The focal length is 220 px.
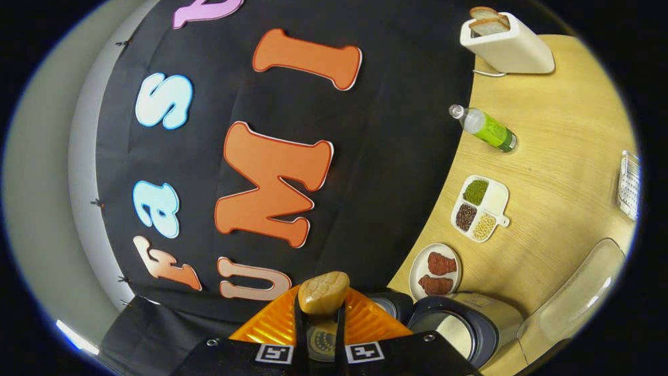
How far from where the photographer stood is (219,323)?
78.9cm

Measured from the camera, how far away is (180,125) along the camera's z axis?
50.6 centimetres

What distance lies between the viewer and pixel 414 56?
519 millimetres

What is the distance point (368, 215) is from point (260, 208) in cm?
34.6

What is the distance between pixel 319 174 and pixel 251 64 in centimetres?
42.7

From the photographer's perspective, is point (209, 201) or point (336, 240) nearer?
point (209, 201)

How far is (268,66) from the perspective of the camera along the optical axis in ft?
1.610

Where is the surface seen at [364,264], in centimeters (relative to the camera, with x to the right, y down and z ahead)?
(12.1, 32.5, 75.9)

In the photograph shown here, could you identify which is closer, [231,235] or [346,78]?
[346,78]

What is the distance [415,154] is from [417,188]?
128mm

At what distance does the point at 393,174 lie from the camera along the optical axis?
0.650 m

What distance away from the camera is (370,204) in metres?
0.674

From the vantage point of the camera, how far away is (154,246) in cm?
62.3

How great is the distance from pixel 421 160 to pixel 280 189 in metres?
0.452

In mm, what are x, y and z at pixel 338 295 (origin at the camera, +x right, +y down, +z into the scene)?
(3, 65, 101)

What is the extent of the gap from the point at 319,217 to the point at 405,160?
13.27 inches

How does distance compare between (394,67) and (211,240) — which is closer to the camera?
(394,67)

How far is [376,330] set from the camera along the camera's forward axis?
7.8 centimetres

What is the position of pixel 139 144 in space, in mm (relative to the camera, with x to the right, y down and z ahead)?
(-663, -176, 492)

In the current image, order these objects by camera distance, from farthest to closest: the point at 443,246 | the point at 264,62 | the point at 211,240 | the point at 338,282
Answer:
the point at 211,240, the point at 443,246, the point at 264,62, the point at 338,282

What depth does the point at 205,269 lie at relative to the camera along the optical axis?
0.686 m

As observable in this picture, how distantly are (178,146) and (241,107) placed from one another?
0.250 m

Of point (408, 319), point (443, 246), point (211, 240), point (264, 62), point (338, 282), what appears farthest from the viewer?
point (211, 240)
